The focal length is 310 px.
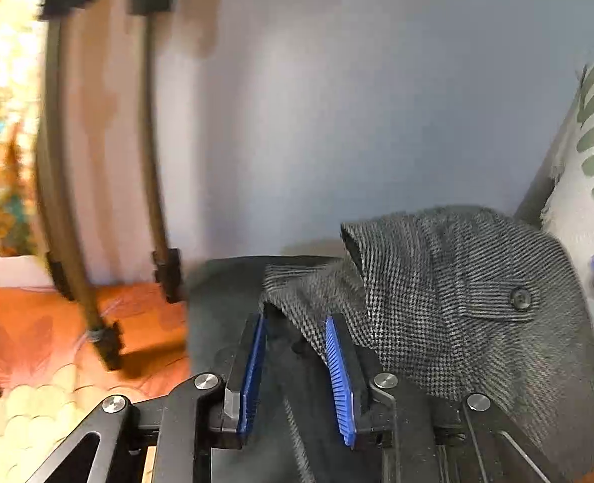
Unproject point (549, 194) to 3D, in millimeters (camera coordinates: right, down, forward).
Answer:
(402, -75, 364)

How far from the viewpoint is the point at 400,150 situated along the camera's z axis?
27.9 cm

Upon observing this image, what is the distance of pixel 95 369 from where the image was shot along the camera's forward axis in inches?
7.22

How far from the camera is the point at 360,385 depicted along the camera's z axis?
0.254 feet

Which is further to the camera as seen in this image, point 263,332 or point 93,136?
point 93,136

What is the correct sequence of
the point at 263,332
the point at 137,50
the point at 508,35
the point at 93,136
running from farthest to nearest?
the point at 508,35, the point at 93,136, the point at 137,50, the point at 263,332

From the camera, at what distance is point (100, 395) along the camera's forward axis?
0.170 m

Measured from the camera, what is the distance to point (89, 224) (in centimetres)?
21.7

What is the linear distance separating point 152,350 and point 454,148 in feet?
1.168

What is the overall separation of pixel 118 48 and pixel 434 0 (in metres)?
0.246

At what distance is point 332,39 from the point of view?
0.629ft

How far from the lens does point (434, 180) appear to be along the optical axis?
12.62 inches

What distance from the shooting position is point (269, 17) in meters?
0.170

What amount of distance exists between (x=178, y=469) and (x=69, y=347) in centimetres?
21.7

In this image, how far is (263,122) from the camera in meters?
0.221

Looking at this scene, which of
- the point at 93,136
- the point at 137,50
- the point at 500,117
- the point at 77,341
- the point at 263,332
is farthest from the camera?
the point at 500,117

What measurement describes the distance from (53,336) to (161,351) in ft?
0.333

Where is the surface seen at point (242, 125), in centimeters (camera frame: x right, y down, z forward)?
(-4.1, -8.7, 21.7)

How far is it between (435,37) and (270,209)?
220 mm

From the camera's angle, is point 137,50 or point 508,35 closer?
point 137,50

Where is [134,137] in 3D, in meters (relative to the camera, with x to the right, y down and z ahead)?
(-0.112, -0.071, 0.182)

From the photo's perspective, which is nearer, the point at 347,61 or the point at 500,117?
the point at 347,61

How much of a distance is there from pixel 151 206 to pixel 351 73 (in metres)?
0.184
